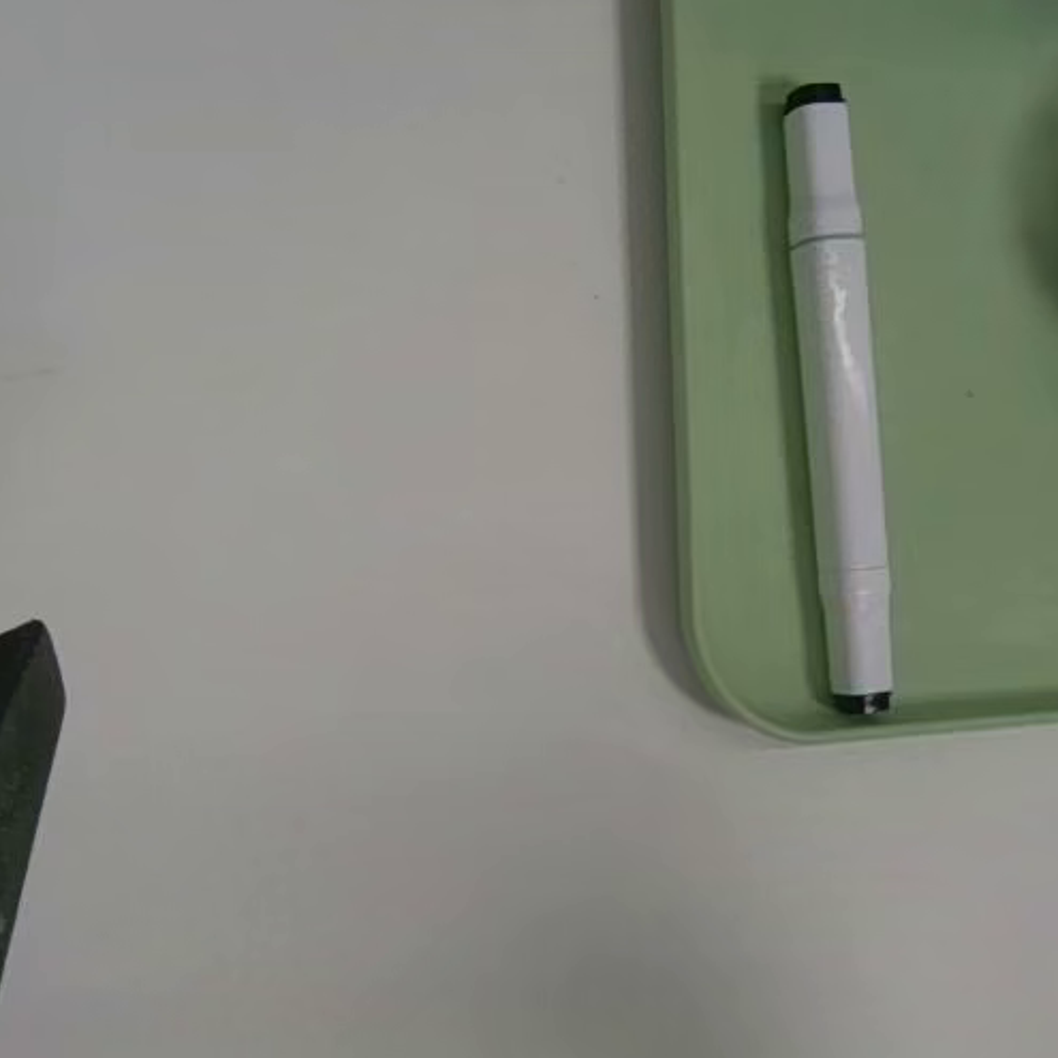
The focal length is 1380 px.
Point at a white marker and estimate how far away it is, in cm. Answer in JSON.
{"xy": [821, 133], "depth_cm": 33.6}
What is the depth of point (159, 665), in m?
0.32
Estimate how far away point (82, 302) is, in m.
0.31
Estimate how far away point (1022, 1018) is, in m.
0.38
